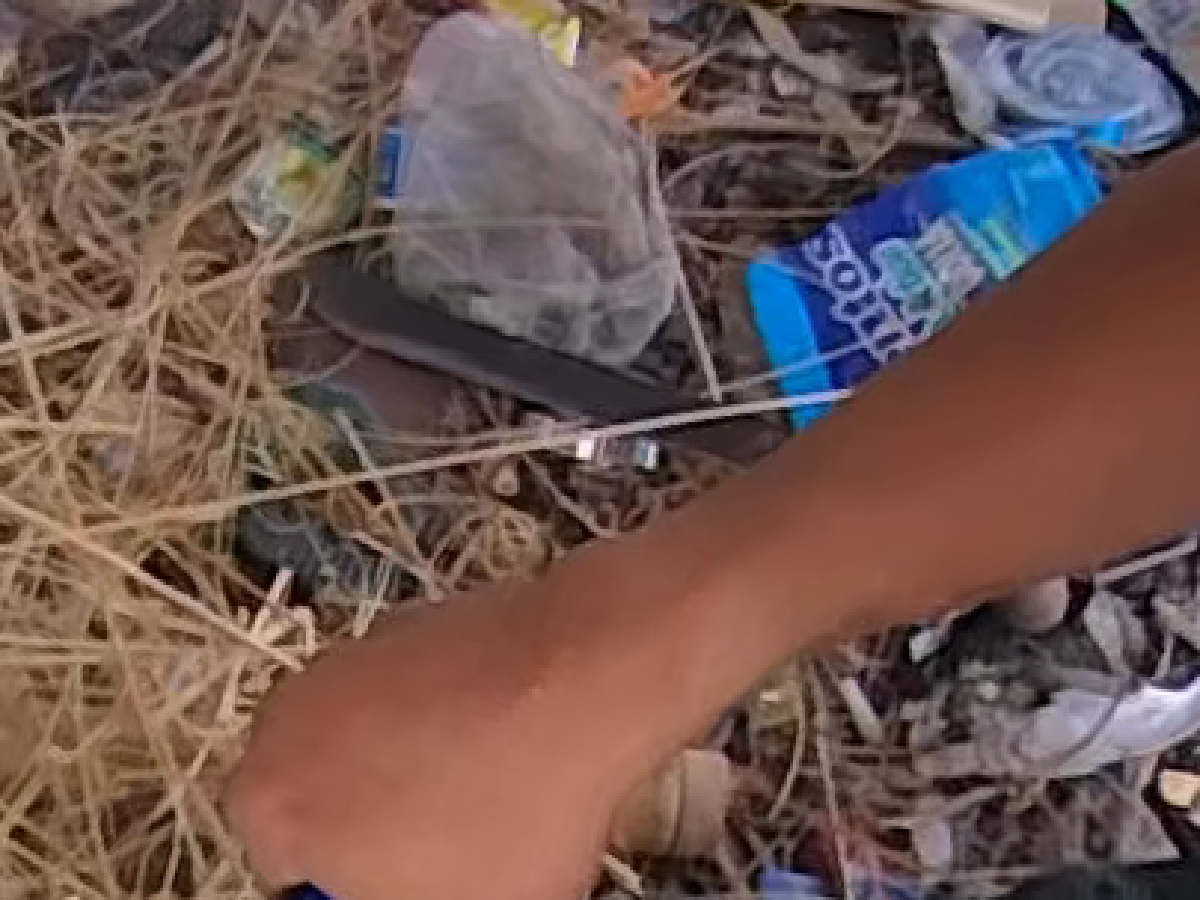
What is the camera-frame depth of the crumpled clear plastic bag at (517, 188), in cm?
94.4
